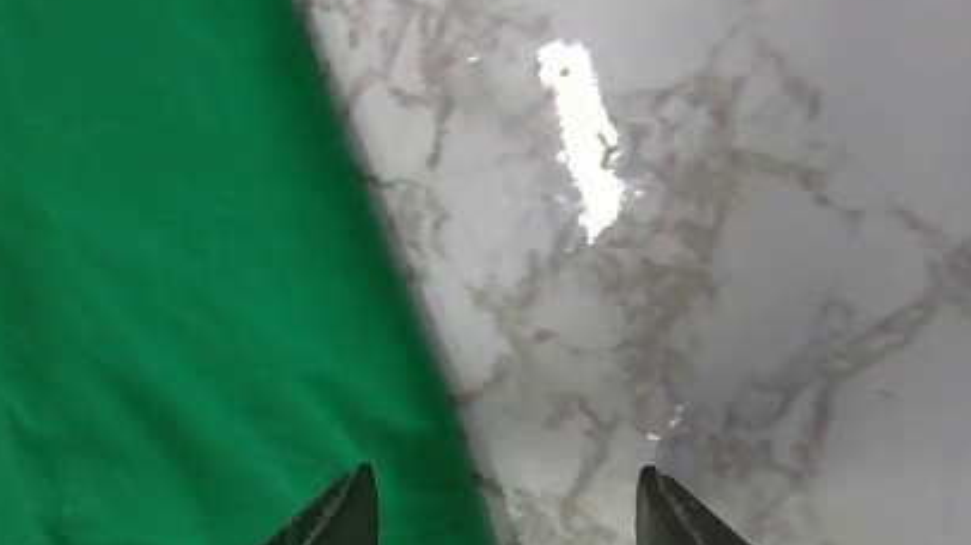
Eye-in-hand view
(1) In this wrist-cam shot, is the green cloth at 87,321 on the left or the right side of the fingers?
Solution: left
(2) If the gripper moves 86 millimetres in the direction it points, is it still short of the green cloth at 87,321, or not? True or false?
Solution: false
